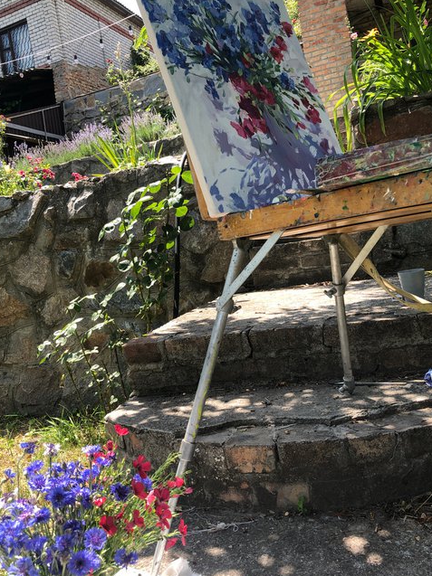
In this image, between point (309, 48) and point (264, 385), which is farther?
point (309, 48)

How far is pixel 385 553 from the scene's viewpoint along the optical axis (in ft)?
4.76

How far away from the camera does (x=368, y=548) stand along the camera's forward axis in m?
1.48

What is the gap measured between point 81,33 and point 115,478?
1555 centimetres

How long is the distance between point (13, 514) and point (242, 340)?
1.40 metres

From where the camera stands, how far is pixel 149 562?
5.17 feet

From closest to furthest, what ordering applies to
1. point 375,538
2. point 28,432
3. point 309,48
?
point 375,538 → point 28,432 → point 309,48

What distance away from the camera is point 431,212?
1.49 m

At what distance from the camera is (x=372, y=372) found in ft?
7.30

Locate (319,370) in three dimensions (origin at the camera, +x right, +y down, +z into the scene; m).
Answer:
(0.41, 0.33, 2.26)

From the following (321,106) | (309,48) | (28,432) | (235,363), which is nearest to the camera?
(321,106)

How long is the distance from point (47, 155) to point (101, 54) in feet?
28.3

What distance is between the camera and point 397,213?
139 centimetres

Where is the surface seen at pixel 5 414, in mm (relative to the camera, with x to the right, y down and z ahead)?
(-1376, 830, 3671)

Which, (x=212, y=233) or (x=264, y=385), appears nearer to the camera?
(x=264, y=385)

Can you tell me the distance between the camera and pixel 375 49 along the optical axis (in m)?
3.42

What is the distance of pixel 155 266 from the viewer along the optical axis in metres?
3.02

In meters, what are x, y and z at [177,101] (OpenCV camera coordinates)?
(-0.10, -0.47, 1.42)

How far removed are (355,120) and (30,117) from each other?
11044 mm

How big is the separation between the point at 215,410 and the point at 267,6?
1.42 m

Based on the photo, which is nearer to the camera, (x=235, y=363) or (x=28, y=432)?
(x=235, y=363)

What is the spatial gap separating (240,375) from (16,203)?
6.86 feet

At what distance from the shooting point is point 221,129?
58.7 inches
